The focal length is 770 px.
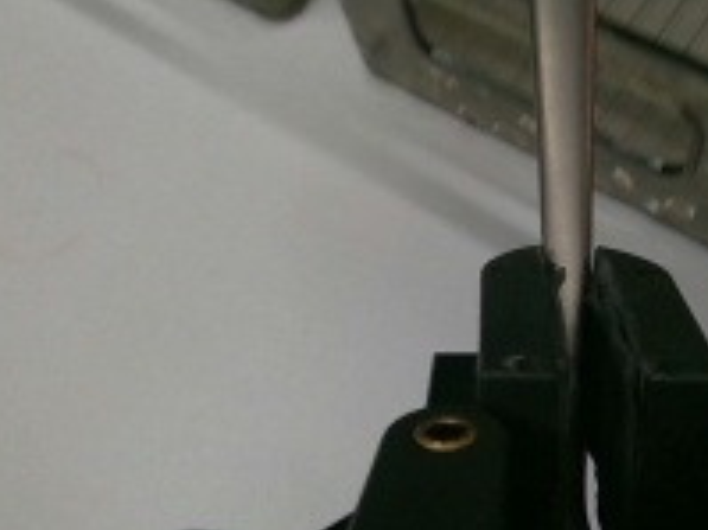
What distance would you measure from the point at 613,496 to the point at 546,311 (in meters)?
0.021

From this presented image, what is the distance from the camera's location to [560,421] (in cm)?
7.4

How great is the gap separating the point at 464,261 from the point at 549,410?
0.148 metres

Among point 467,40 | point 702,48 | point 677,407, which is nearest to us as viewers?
point 677,407

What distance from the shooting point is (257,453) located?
0.216 meters

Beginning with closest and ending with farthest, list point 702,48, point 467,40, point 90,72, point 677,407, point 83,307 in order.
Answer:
point 677,407 < point 467,40 < point 702,48 < point 83,307 < point 90,72

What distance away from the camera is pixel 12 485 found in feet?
0.762

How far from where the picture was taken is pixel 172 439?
0.224 m

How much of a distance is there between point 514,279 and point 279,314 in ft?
0.472

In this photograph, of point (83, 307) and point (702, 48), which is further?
point (83, 307)

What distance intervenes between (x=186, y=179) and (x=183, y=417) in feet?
0.249

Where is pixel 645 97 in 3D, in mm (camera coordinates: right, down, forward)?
(64, -37, 161)

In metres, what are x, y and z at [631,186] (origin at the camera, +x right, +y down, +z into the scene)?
(0.075, -0.021, 0.200)

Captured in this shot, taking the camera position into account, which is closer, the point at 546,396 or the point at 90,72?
the point at 546,396

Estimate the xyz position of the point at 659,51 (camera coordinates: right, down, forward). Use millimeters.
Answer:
(61, -43, 146)

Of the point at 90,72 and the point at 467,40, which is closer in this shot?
the point at 467,40

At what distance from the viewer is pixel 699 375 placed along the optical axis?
0.070m

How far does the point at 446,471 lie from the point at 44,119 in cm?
25.1

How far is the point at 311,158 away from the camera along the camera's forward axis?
0.810ft

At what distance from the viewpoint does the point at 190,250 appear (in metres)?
0.246

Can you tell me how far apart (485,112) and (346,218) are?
52 mm

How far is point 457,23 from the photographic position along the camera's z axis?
19.0 cm

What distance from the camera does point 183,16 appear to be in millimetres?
283
